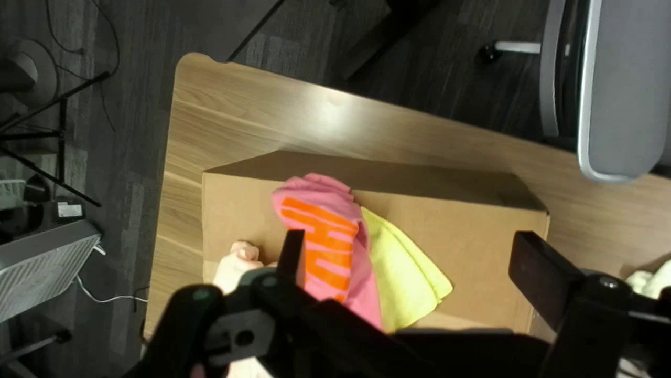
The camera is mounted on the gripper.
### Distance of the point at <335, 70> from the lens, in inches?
Around 59.0 in.

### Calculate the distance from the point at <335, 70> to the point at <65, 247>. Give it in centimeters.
Straight line: 161.1 cm.

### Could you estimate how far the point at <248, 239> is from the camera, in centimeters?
56.8 cm from the camera.

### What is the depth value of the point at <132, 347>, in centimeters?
228.9 cm or so.

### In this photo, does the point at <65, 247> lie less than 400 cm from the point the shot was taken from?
yep

